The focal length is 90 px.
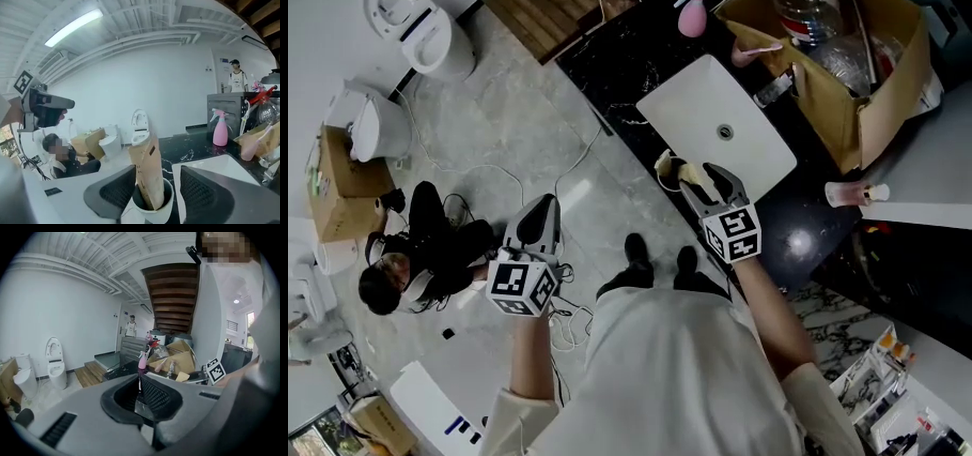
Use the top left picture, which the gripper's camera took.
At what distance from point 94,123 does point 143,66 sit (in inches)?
84.00

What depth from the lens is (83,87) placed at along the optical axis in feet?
8.564

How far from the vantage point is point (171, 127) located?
2.237 meters

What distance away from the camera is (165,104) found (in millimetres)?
2191

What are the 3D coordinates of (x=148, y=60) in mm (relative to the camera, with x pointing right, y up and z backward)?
(164, 1312, -2140)

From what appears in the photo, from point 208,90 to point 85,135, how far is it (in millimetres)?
3332

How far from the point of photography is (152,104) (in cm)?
226.0

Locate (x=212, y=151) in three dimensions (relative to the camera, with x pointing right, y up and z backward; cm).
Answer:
(36.5, -20.2, -33.7)

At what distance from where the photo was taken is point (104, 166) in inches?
72.44

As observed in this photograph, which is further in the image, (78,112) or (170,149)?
(78,112)

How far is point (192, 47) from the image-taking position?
73.09 inches

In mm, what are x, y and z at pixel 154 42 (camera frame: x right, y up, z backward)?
(286, 1693, -1915)

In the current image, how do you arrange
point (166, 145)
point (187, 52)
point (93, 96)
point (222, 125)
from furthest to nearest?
point (93, 96)
point (187, 52)
point (166, 145)
point (222, 125)

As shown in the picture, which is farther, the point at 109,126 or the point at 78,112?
the point at 78,112

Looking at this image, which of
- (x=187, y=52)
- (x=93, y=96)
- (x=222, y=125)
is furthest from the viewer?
(x=93, y=96)

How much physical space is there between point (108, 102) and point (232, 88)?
318.4cm

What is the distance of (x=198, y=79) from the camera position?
193.4cm

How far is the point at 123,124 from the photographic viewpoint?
8.164ft

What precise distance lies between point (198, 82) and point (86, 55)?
9.511ft

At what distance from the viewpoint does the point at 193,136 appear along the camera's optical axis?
551 mm

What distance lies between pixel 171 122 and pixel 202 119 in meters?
0.877

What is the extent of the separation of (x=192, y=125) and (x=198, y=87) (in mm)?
1021

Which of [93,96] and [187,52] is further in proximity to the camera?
[93,96]
